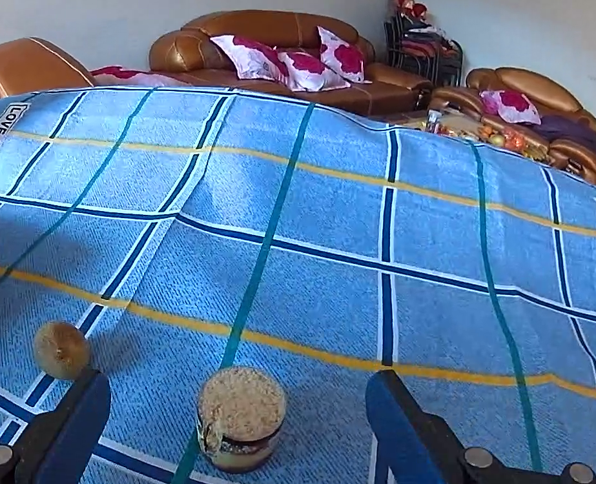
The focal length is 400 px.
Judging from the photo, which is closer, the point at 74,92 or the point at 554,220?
the point at 554,220

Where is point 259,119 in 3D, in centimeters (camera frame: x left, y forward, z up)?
(3.1, 32.8, 10.6)

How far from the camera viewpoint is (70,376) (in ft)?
0.482

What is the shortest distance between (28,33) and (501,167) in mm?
2342

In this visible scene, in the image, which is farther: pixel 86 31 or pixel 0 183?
pixel 86 31

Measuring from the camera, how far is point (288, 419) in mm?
157

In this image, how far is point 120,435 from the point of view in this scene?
136 mm

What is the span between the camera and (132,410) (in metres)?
0.148

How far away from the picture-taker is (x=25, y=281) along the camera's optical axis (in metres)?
0.198

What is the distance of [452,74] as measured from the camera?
3498 mm

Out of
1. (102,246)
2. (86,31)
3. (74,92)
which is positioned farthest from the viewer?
(86,31)

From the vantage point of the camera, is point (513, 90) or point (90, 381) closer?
point (90, 381)

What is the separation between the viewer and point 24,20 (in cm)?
153.7

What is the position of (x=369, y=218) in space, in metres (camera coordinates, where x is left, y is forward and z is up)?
(-0.052, 0.283, 0.017)

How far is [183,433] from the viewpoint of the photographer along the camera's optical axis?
0.144 m

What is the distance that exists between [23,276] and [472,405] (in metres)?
0.265

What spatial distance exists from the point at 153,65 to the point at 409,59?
2421mm

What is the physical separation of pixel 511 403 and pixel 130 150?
1.087ft

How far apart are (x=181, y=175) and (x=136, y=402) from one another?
19.2 centimetres

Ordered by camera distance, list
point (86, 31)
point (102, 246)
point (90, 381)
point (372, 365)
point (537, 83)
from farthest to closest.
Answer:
1. point (537, 83)
2. point (86, 31)
3. point (102, 246)
4. point (372, 365)
5. point (90, 381)

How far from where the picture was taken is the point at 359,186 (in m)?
0.298

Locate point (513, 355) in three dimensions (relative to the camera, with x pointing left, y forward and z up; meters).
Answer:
(-0.127, 0.199, -0.062)

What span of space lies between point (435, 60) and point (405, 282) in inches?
146.52
